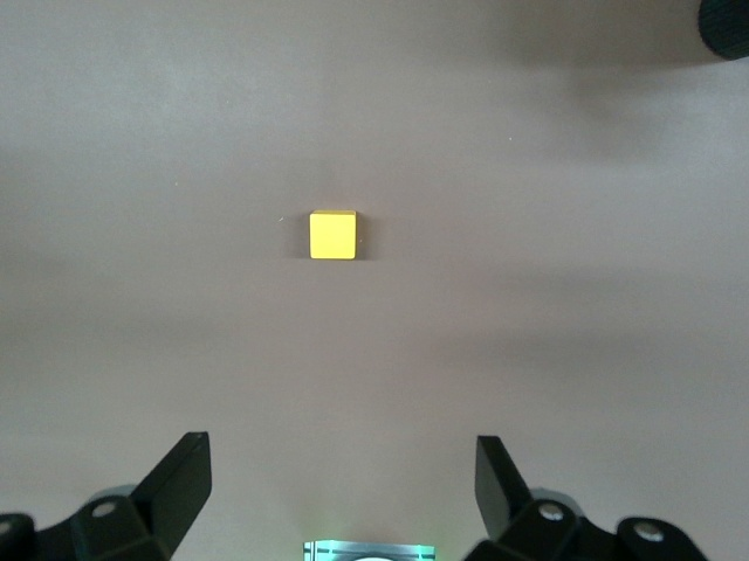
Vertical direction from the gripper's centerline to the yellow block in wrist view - up
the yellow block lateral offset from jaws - left by 36 mm
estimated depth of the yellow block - 497 mm
